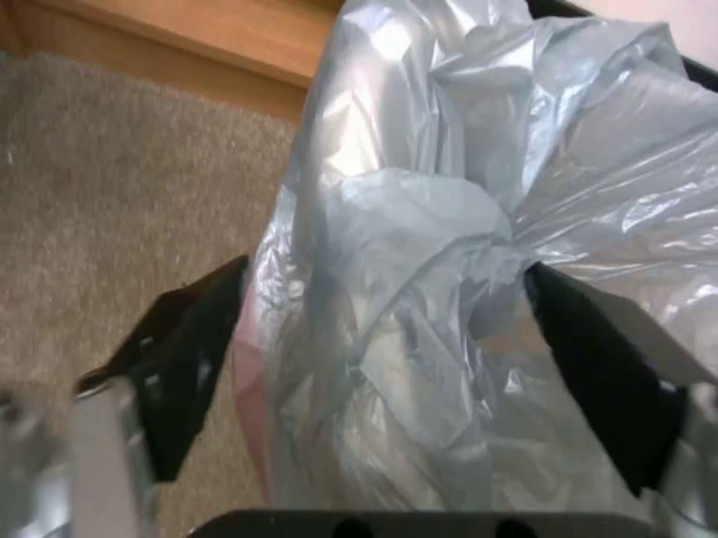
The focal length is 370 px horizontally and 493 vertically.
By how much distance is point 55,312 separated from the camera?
32.6 centimetres

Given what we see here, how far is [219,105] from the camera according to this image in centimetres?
43.1

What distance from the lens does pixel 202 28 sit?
365 millimetres

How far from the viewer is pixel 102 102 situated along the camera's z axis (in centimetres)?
39.0

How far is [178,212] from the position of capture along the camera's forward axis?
0.39 metres

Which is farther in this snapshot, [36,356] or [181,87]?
[181,87]

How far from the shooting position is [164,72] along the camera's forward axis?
0.40m

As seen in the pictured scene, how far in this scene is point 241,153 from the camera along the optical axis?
1.395 feet

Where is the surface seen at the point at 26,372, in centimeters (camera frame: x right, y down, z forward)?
(-28.3, 6.6, 30.8)

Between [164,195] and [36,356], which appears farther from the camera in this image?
[164,195]

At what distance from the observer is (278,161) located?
0.44 m

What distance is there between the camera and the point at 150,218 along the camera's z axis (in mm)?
376

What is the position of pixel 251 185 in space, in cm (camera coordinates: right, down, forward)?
(-12.3, -7.2, 41.9)

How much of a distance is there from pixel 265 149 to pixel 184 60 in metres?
0.11

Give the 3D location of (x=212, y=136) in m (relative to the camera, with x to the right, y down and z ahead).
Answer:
(-0.169, -0.115, 0.419)

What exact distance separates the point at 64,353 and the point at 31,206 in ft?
0.38

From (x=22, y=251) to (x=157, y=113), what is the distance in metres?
0.16

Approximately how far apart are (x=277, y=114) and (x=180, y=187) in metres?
0.13

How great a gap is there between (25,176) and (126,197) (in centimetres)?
8.6

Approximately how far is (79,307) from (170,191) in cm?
11.9
